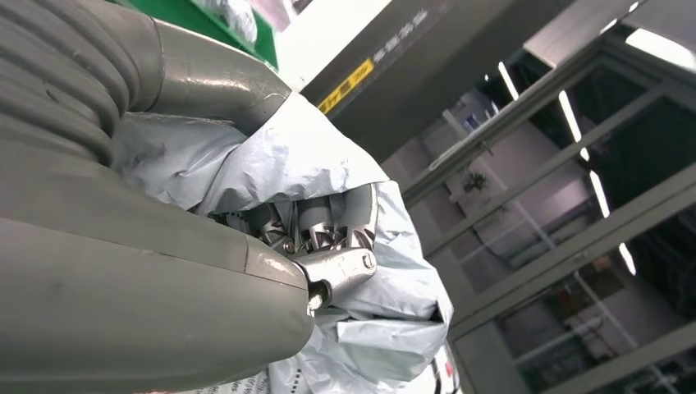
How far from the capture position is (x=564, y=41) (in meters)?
2.25

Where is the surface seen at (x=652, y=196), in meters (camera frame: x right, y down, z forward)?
(1.595, -0.025, 1.834)

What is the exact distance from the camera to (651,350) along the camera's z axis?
1.57m

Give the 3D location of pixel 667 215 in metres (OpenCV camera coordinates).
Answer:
(1.632, 0.072, 1.790)

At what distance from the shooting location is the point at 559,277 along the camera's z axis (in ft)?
6.66

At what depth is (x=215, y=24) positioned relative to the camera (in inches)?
18.03

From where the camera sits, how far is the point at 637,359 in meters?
1.60

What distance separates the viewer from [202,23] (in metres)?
0.46

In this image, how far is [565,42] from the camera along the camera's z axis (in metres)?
2.24

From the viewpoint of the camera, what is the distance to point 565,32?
225.5cm
